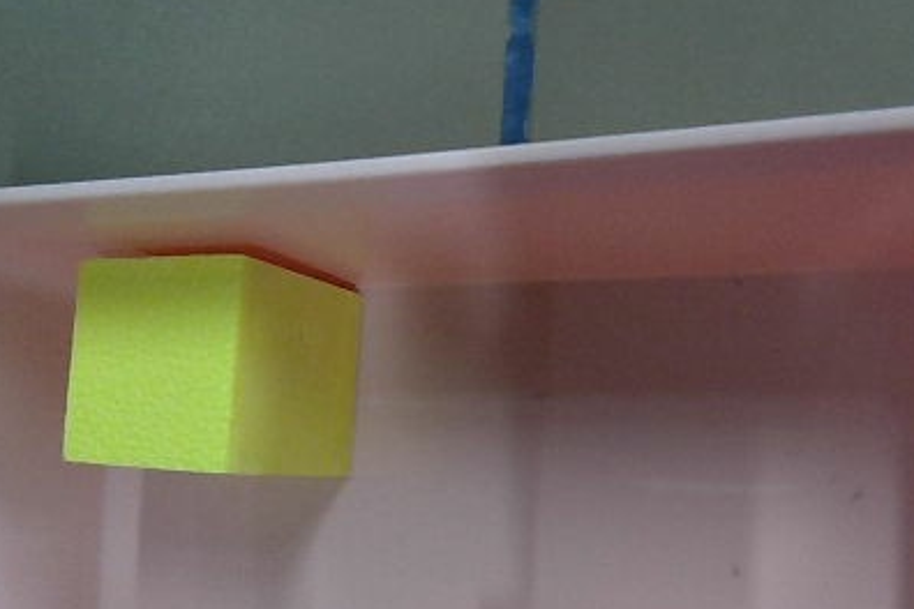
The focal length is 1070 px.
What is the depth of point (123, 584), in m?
0.385
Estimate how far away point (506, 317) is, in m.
0.332
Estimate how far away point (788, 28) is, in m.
0.306
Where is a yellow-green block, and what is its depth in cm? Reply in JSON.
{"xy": [213, 358], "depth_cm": 29.9}
